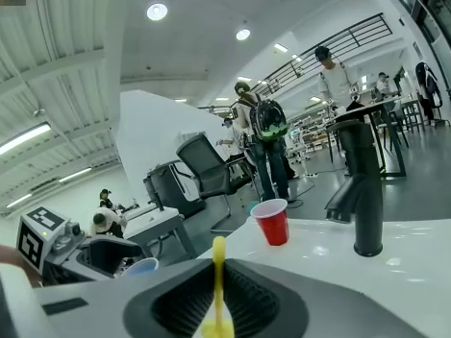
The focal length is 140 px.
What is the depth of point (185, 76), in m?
6.101
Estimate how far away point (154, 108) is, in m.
3.377
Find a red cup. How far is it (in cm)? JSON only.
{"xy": [272, 220], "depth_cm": 25.3}
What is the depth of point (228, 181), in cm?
132.0
